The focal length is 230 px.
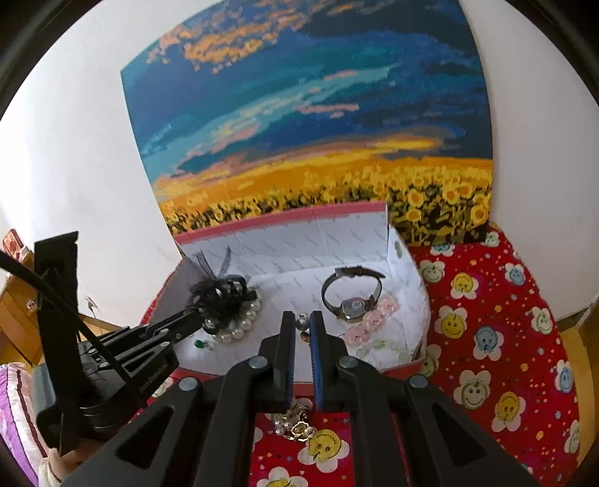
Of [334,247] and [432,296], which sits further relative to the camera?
[334,247]

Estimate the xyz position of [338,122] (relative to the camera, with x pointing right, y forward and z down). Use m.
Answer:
(0.041, 0.216, -0.148)

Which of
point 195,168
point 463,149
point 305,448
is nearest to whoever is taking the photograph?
point 305,448

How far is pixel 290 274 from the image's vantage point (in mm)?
297

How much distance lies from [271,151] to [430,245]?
238 mm

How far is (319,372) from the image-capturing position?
2.83 inches

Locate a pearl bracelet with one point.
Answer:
[243, 322]

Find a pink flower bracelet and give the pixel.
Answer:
(371,322)

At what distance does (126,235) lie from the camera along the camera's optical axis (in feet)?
1.490

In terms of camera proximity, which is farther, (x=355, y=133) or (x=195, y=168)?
(x=195, y=168)

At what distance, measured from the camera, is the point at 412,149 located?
21.4 cm

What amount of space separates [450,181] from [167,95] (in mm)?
385

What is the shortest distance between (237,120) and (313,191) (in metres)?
0.129

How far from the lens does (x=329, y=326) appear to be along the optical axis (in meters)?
0.221

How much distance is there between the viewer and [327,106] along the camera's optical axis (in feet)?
0.679

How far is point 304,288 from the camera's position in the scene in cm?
27.1

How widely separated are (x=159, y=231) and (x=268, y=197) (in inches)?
11.73

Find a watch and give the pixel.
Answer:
(352, 300)

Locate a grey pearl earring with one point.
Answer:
[300,321]

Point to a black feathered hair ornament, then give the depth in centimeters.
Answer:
[221,292], 24.4 centimeters

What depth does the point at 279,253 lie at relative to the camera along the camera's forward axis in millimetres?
288

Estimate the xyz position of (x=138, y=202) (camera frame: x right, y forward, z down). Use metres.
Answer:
(-0.338, 0.383, -0.120)
